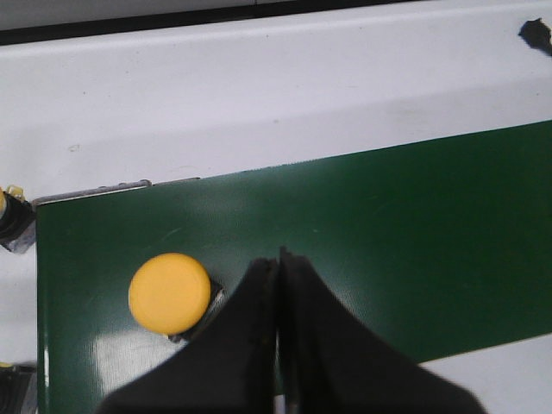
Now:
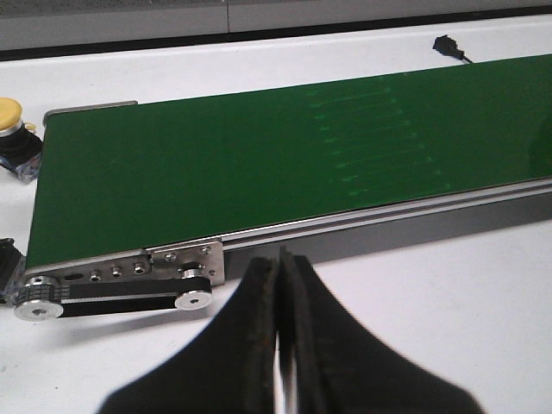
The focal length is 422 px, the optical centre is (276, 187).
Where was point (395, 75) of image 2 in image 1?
[483, 134]
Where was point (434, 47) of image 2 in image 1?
[520, 34]
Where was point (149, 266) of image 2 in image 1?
out of view
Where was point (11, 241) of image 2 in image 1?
[17, 369]
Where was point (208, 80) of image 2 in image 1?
[231, 87]
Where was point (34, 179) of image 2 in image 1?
[32, 250]
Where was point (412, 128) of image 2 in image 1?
[501, 230]
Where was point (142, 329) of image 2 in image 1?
out of view
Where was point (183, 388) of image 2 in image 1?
on the gripper
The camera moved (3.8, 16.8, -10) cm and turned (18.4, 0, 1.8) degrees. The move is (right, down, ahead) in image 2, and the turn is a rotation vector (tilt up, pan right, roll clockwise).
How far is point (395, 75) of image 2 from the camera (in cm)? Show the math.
Same point in image 1: (483, 134)
Lens distortion: small
With the camera's turn undone = (483, 134) rotated by (-18.4, 0, -1.8) degrees = (485, 264)
Shift in y = 264 - 75 = 189 px
Pixels from centre = 264 - 187 = 77 px
Depth = (focal length * move down - pixels from centre * move ahead) / shift = (422 * 16.8 - 77 * (-10)) / 189 = (7089.6 - (-770)) / 189 = 7859.6 / 189 = 41.6 cm
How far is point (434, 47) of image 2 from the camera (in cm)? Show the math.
Same point in image 1: (520, 34)
Lens distortion: small
With the camera's turn undone = (520, 34) rotated by (-18.4, 0, -1.8) degrees = (502, 169)
Shift in y = 169 - 47 = 122 px
Pixels from centre = 169 - 187 = -18 px
Depth = (focal length * move down - pixels from centre * move ahead) / shift = (422 * 16.8 - (-18) * (-10)) / 122 = (7089.6 - 180) / 122 = 6909.6 / 122 = 56.6 cm
